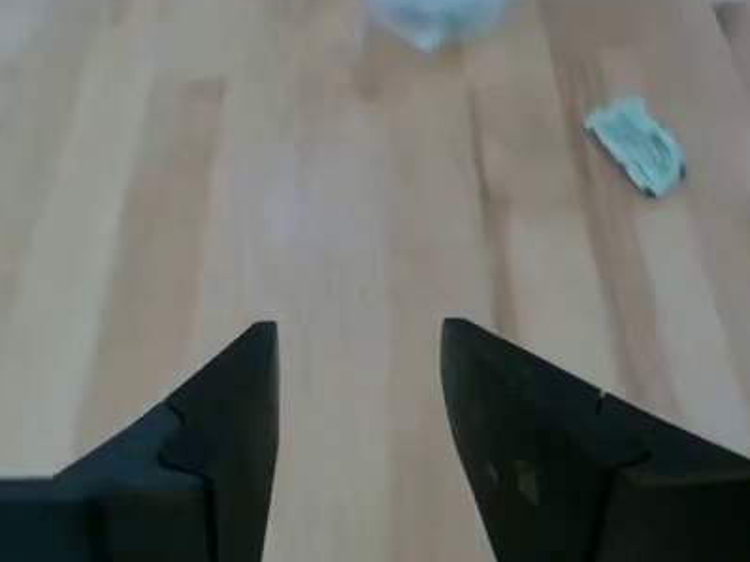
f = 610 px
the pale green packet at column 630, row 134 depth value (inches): 12.0
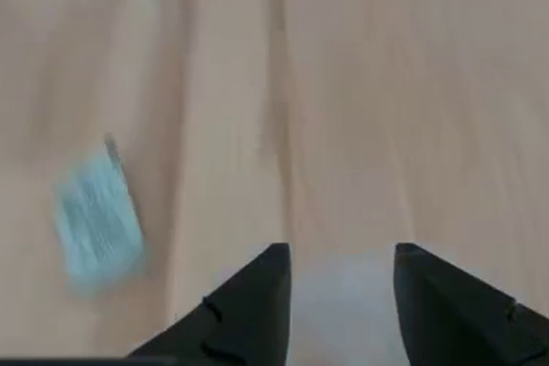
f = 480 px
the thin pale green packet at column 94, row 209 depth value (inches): 7.7
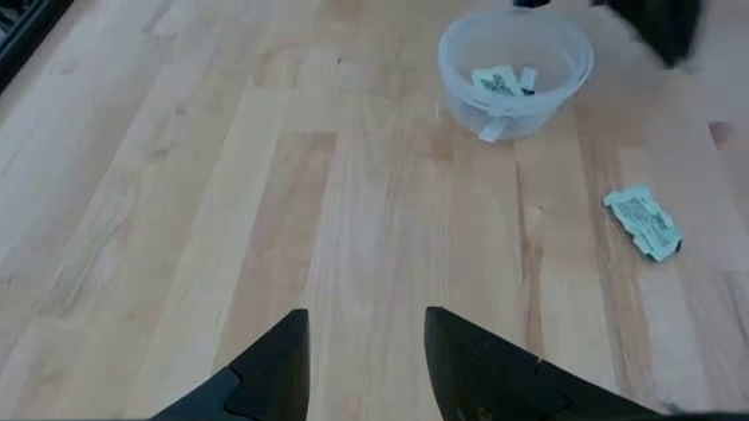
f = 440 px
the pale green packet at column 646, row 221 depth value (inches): 11.3
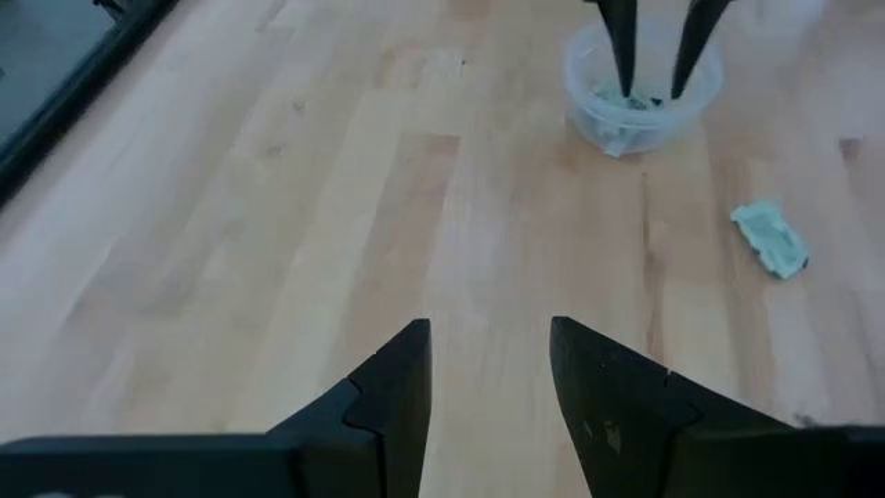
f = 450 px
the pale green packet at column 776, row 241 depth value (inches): 11.3
